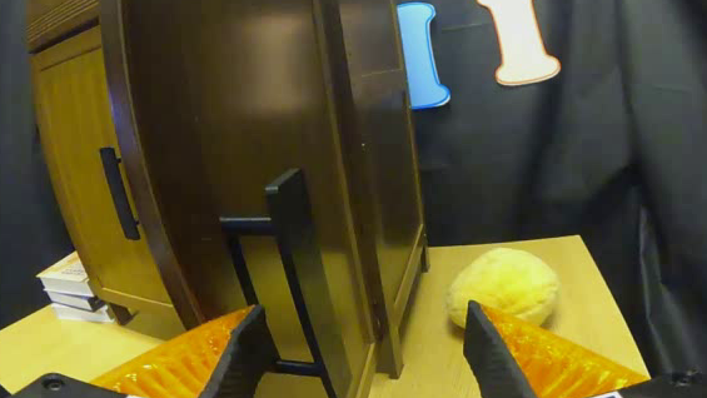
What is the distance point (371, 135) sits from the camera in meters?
0.398

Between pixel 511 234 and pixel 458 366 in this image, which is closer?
pixel 458 366

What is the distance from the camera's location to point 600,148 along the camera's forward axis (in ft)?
3.042

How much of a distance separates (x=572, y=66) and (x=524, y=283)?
0.719 metres

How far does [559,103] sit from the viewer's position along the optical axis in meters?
0.926

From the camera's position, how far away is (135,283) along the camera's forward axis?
585 millimetres

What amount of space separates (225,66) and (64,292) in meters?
0.811

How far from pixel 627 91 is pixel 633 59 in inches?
4.14

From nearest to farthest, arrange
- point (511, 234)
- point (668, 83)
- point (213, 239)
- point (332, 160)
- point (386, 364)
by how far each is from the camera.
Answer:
point (213, 239)
point (332, 160)
point (386, 364)
point (668, 83)
point (511, 234)

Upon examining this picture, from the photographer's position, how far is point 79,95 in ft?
1.549

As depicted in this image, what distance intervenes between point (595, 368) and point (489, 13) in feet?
3.469

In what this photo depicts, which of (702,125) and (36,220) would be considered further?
(36,220)

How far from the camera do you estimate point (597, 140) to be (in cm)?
92.4

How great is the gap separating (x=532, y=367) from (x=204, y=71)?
0.580 feet

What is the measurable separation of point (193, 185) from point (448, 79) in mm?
945

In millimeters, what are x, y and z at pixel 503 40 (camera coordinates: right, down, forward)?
(395, -458, 916)

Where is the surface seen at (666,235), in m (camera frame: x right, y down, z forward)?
(0.816, 0.147, 0.821)

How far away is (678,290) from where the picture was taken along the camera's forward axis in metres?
0.778

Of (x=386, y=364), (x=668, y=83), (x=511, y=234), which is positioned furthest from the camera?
(x=511, y=234)

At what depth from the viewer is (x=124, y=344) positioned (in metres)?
0.636

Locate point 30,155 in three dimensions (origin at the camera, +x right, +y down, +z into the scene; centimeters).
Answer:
(-96.1, -9.9, 90.3)

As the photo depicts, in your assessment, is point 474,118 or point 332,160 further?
point 474,118

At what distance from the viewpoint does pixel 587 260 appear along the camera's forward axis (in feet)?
2.433
